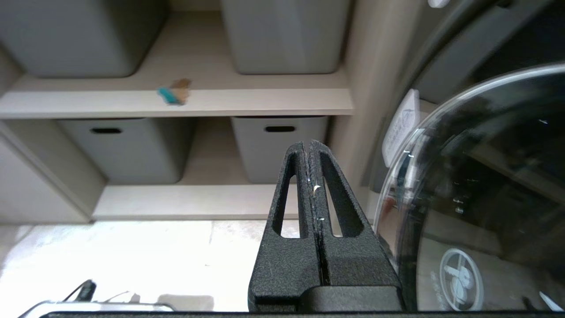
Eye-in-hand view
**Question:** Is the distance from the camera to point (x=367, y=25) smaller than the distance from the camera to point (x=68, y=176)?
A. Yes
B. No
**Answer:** A.

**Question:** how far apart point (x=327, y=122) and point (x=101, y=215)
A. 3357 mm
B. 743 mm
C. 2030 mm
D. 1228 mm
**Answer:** B.

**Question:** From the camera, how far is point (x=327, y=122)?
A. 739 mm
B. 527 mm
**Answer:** A.

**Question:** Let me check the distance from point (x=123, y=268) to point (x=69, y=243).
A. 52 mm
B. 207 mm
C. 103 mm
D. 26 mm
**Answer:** B.

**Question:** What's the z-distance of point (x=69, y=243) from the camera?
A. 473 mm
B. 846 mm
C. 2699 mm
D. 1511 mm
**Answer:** B.

